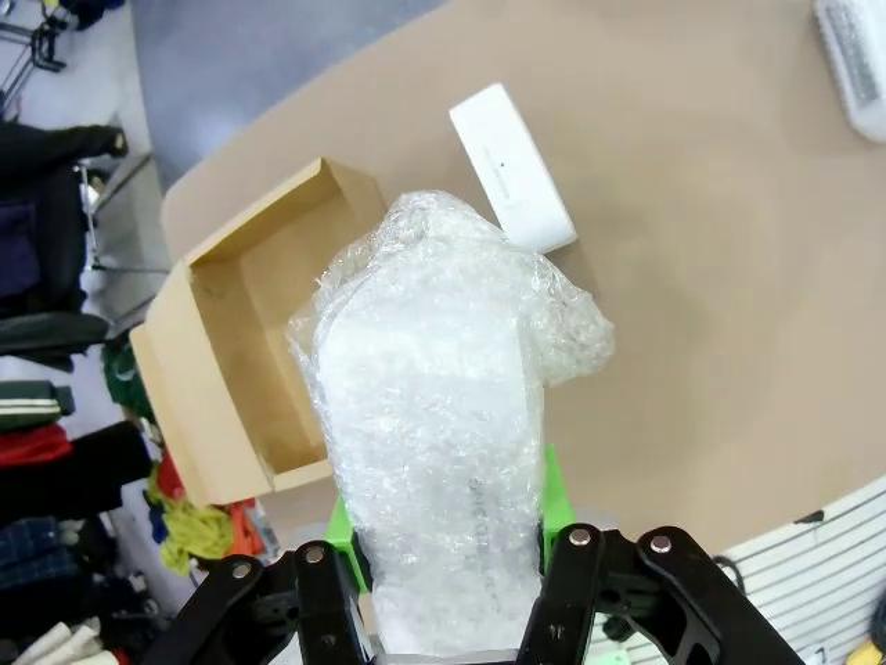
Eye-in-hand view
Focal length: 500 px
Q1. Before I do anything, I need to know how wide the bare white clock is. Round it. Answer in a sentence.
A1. The width across the bare white clock works out to 5 centimeters.

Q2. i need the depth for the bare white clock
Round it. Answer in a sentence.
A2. Relative to the camera, the bare white clock sits at a depth of 36 centimeters.

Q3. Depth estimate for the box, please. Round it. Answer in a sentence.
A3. The picture puts the box at a depth of 47 centimeters.

